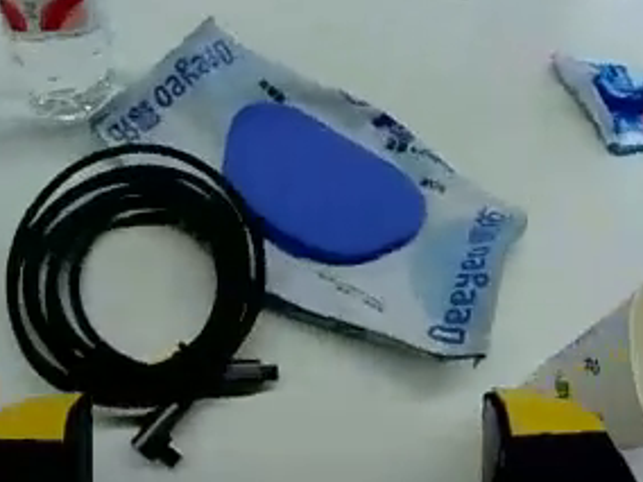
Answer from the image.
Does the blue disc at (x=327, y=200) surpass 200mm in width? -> No.
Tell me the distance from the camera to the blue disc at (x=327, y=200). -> 227mm.
